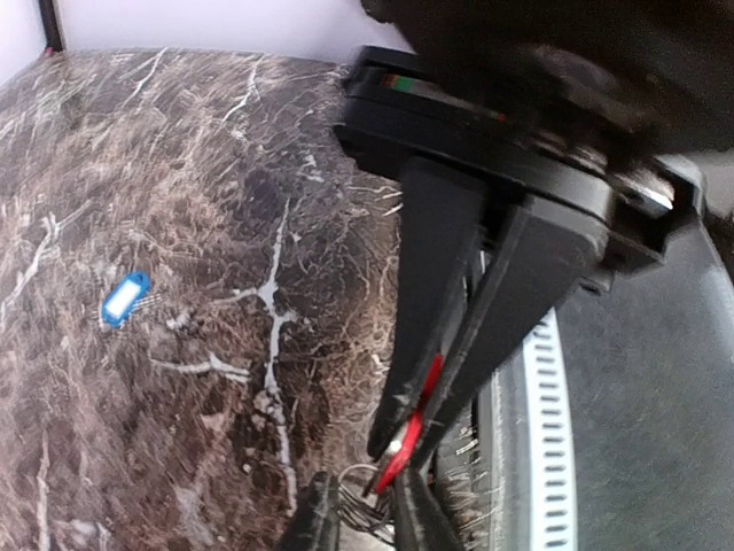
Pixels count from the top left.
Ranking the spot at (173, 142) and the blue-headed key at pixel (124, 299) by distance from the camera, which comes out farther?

The spot at (173, 142), by depth.

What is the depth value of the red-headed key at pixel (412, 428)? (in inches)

Close to 3.7 in.

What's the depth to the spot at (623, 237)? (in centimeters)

The camera is 9.2 cm from the spot at (623, 237).

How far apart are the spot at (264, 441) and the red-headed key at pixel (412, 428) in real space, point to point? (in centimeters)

Approximately 16.2 cm.

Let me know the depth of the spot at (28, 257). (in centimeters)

It's roughly 26.4 cm from the lens.

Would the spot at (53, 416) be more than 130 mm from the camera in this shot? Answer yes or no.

Yes

